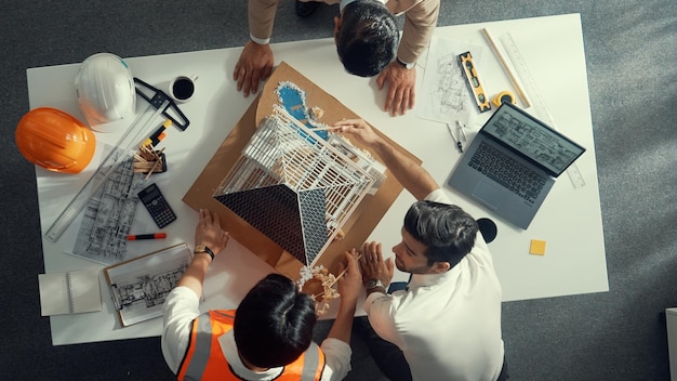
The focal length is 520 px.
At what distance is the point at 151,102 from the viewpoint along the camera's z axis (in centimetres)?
173

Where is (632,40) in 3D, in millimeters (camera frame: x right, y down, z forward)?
(1457, -744, 2559)

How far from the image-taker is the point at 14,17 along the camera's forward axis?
243cm

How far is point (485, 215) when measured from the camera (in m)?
1.81

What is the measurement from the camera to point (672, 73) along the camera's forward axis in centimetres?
256

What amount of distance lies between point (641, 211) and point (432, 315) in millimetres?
1589

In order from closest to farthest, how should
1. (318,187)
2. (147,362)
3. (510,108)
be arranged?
(318,187)
(510,108)
(147,362)

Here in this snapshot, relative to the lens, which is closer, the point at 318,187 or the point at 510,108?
the point at 318,187

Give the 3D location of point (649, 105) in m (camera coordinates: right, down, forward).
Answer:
(1.55, -0.42, 2.56)

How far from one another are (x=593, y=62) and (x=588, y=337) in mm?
1345

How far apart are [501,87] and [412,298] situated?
832 mm

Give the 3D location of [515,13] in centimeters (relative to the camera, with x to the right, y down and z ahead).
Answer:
(87, -87, 255)

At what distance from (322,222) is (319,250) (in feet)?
0.34

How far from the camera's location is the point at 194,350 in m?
1.41

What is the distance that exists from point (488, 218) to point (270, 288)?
0.90m

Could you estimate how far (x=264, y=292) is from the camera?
1.24m

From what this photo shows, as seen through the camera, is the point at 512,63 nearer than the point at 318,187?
No

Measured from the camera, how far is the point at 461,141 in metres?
1.82

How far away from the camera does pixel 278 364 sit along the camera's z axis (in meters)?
1.26

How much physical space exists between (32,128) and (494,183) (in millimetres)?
1481

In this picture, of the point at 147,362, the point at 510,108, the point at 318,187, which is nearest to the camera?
the point at 318,187

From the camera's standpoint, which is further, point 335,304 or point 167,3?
point 167,3

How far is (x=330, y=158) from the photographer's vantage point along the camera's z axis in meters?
1.53
